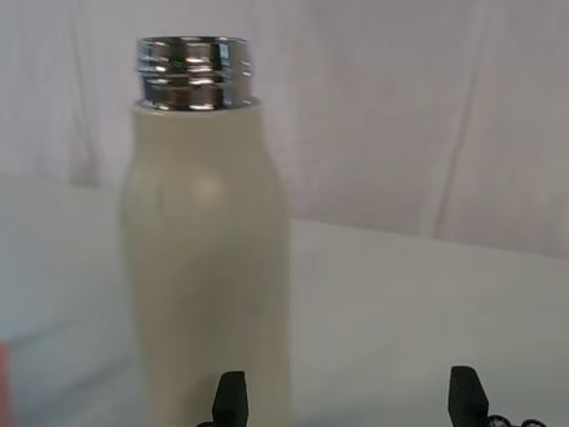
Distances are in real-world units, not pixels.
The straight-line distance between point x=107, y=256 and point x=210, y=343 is 37.2 cm.
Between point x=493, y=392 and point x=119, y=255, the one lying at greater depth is point x=119, y=255.
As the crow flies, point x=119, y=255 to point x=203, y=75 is 39.9 cm.
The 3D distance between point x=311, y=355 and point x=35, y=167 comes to 65.7 cm.
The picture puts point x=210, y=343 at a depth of 19.5 cm.
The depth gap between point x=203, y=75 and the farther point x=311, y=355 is 19.7 cm.
